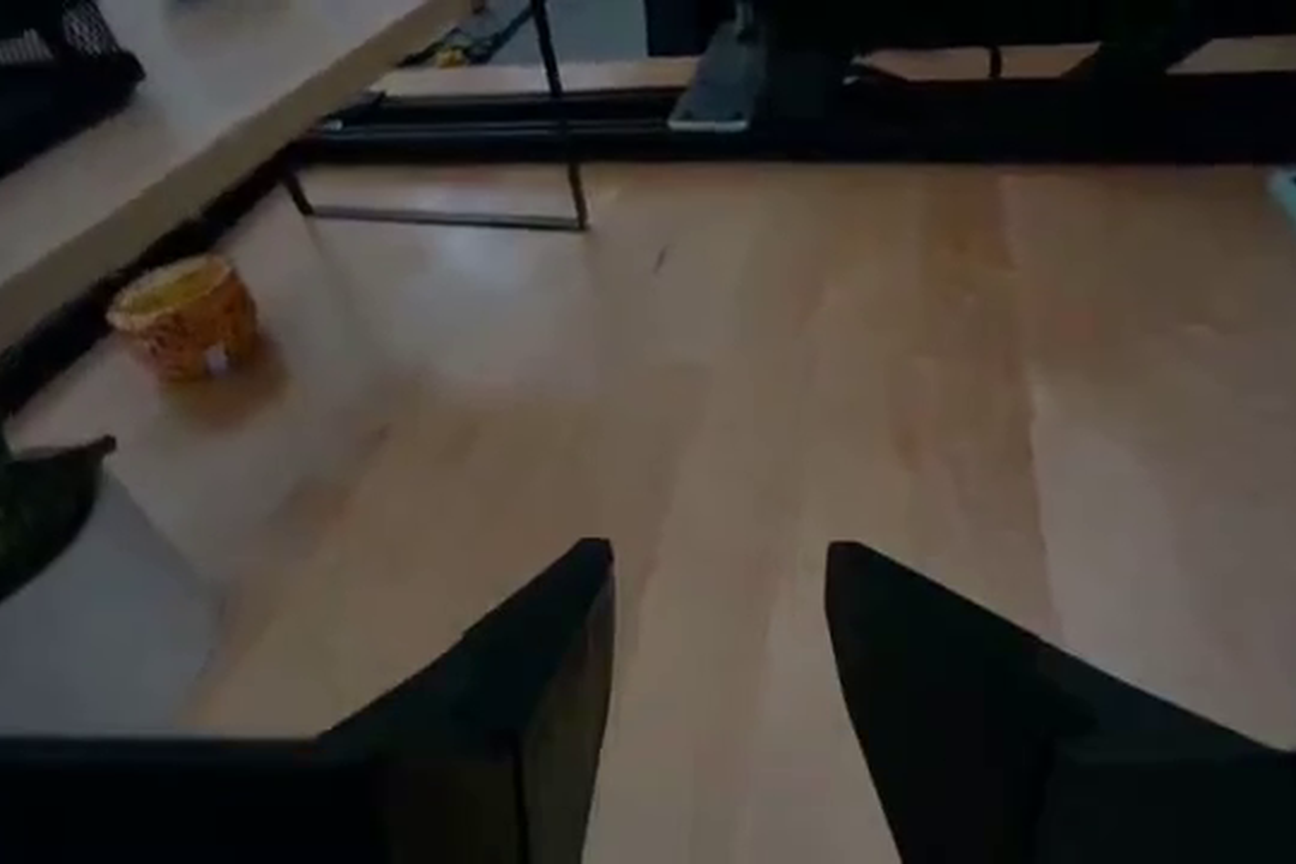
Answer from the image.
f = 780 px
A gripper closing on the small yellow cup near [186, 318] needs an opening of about 5.8 cm.
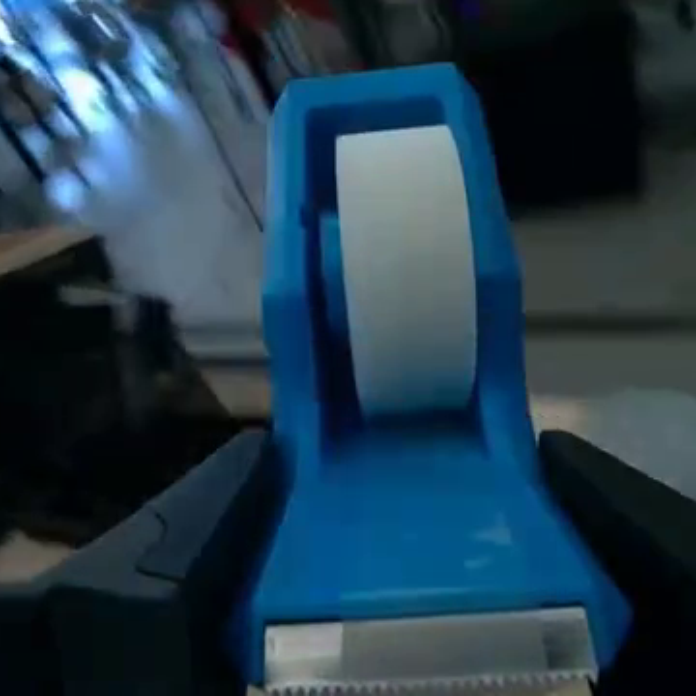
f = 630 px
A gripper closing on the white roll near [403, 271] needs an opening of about 1.9 cm.
